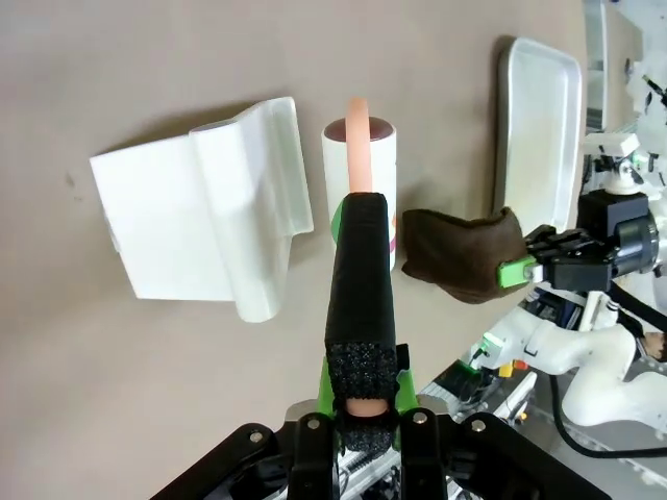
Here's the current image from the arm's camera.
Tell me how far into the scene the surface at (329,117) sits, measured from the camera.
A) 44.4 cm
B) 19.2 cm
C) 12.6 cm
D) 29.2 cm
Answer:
D
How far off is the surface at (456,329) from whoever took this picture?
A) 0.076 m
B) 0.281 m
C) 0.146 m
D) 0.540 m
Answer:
D
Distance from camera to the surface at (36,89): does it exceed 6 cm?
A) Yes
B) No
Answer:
A
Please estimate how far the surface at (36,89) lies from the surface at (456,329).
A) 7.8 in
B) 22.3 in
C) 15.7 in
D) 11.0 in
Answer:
B
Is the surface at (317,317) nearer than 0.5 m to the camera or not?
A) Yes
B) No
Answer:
A
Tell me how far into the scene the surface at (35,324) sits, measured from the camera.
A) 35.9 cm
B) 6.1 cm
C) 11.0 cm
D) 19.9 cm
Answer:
D
